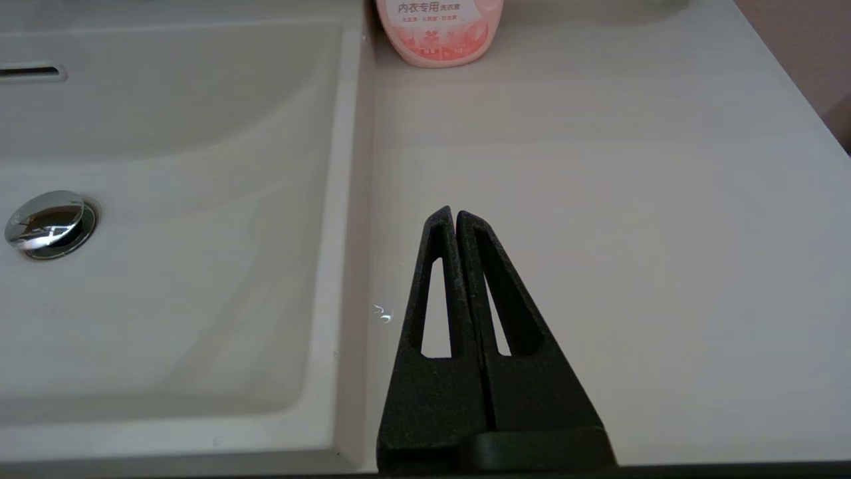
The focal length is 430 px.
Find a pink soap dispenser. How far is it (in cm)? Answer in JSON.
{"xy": [435, 30], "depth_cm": 36.5}
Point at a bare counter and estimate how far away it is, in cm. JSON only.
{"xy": [631, 232], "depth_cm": 30.2}
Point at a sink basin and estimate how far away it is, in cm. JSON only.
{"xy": [166, 200], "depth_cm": 39.7}
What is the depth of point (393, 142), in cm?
35.7
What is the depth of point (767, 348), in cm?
25.6
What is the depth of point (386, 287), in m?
0.292
